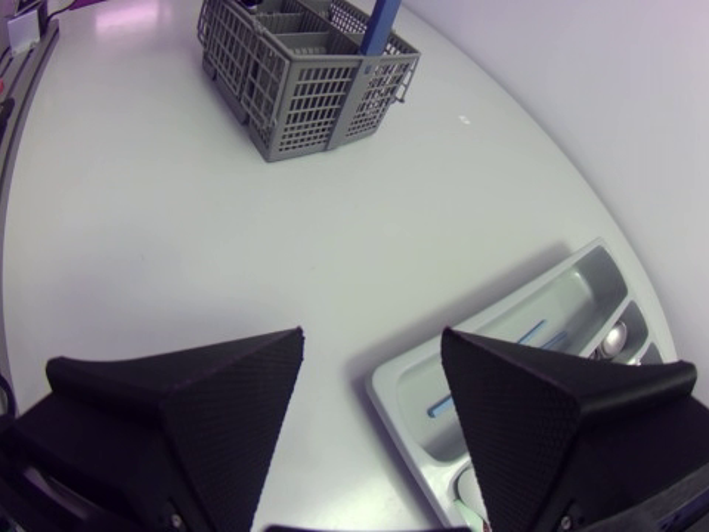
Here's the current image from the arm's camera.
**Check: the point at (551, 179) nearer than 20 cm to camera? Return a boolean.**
False

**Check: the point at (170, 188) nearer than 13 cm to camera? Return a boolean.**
False

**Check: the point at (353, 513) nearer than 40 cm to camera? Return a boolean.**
True

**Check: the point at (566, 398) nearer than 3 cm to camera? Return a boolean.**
False

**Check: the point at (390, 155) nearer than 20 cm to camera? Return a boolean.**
False

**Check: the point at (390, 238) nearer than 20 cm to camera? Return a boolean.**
False

